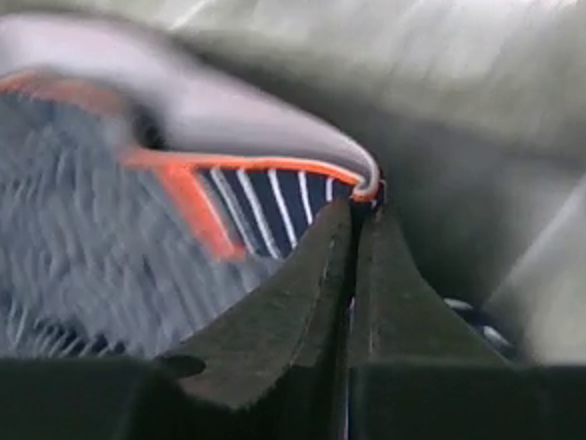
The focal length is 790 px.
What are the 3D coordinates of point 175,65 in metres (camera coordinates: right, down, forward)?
(-0.029, -0.039, 0.198)

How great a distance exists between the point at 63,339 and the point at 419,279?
0.241 m

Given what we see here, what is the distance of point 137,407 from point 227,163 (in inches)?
6.07

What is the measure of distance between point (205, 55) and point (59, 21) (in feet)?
0.165

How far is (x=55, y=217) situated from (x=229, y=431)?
0.246 m

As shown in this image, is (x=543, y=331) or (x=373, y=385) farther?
(x=543, y=331)

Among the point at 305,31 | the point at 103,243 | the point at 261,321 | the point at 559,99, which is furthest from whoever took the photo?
the point at 103,243

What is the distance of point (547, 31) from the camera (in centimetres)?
13.5

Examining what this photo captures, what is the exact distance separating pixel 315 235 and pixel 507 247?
61mm

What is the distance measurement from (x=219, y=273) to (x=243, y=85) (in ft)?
0.219

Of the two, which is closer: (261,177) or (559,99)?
(559,99)

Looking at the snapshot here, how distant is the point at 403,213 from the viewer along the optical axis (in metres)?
0.182

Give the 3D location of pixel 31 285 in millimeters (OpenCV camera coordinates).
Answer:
(-99, 24, 318)

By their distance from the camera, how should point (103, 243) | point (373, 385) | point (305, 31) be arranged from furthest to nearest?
point (103, 243)
point (305, 31)
point (373, 385)

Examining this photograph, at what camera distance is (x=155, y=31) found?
203mm

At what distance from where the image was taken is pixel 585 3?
127mm

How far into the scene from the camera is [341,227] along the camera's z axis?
12.8cm

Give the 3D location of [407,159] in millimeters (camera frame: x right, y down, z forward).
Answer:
(25, -14, 172)

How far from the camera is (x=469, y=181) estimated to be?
165 millimetres

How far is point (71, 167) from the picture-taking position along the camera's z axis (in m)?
0.257

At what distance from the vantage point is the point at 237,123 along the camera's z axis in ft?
0.607

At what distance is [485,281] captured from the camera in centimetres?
17.8
